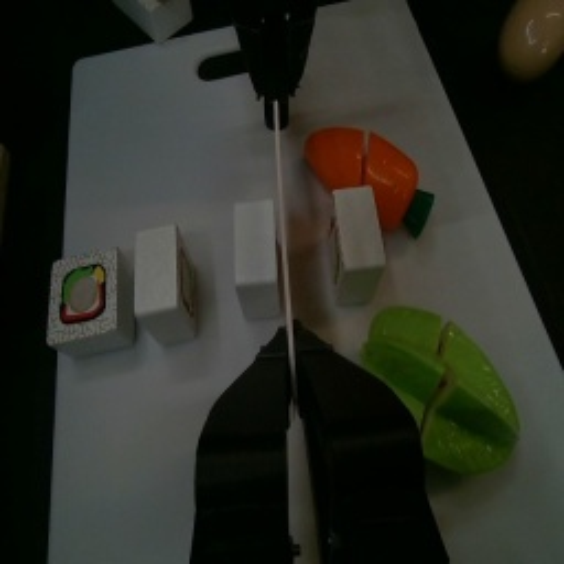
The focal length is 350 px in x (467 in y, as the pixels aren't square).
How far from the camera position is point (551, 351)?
208 mm

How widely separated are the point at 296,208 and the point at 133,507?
0.17m

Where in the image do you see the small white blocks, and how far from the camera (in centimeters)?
(256,250), 20.0 centimeters

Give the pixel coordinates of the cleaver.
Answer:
(283, 223)

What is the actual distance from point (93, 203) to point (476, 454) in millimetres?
276

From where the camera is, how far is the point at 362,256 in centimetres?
19.3

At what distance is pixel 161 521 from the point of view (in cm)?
18.7

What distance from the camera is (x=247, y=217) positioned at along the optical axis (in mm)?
209

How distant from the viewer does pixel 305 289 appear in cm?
22.8

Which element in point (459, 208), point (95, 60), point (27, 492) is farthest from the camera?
point (95, 60)

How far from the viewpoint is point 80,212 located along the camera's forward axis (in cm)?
25.7

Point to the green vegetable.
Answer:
[446, 391]

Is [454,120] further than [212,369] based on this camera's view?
Yes

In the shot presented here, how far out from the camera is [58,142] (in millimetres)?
285

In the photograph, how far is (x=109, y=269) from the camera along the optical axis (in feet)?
0.69

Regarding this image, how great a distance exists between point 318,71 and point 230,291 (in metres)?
0.17

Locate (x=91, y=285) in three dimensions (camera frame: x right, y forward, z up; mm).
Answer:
(-116, 208, 0)

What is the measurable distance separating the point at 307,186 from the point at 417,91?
0.386 ft

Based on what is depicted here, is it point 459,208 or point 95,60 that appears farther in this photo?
point 95,60

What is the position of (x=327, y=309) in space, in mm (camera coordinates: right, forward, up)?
(28, 222, -12)

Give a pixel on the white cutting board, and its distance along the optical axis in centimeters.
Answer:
(157, 157), 27.3 centimeters
